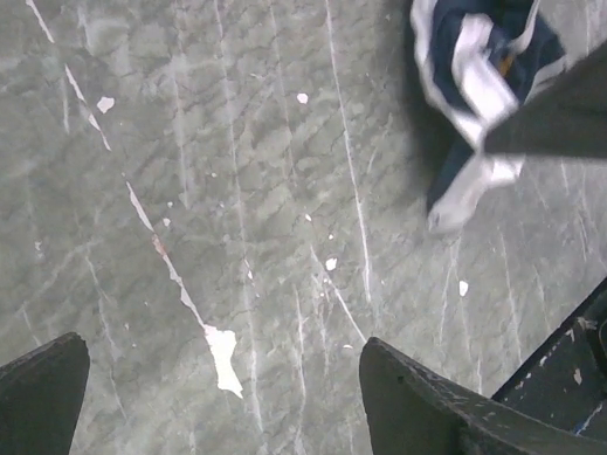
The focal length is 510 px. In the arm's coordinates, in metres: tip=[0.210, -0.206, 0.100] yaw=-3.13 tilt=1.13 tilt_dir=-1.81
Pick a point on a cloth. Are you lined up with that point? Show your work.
Cloth: pixel (489, 49)
Spot straight below the gripper: (135, 352)
Error right in the picture ~ 0.164 m
Error up in the picture ~ 0.163 m
Picture right, in the arm's axes = (cos(yaw), sin(yaw)) = (cos(-3.13), sin(-3.13)) = (-1.000, -0.012)
Picture up, in the arm's axes = (-sin(yaw), cos(yaw)) = (0.012, -1.000)
Move = error right * picture right + error up * picture up = 0.164 * (-1.000, -0.012) + 0.163 * (0.012, -1.000) = (-0.162, -0.165) m
Target = tip + move = (0.210, -0.206) + (-0.162, -0.165) = (0.048, -0.371) m
Length of the move = sqrt((-0.162)**2 + (-0.165)**2) = 0.231 m
Lined up (within 0.02 m)? 0.231 >= 0.02, so no
